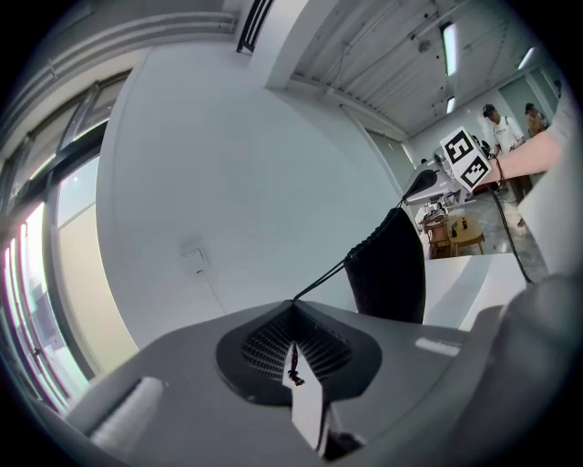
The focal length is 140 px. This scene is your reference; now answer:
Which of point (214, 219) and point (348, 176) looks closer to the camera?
point (214, 219)

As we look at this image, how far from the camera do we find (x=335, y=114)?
1.210 meters

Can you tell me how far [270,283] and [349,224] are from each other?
588mm

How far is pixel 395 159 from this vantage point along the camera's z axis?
2.175 meters

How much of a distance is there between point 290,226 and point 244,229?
21.0 centimetres

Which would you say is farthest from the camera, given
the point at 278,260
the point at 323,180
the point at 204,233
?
the point at 323,180

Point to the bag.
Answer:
(391, 269)

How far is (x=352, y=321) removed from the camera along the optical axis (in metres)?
0.067

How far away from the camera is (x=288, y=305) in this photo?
98mm

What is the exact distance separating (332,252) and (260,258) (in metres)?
0.381

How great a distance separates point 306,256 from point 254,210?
32.2 centimetres

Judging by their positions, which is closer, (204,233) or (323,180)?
(204,233)

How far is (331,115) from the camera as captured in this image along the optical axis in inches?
45.34

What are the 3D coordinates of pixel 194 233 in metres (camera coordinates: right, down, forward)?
(-0.373, 0.010, 0.465)

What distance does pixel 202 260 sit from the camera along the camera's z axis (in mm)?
454

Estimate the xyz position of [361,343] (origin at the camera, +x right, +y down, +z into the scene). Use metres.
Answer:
(0.032, 0.051, 0.047)

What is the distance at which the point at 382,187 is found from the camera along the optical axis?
116.7cm

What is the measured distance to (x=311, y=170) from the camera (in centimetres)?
79.2
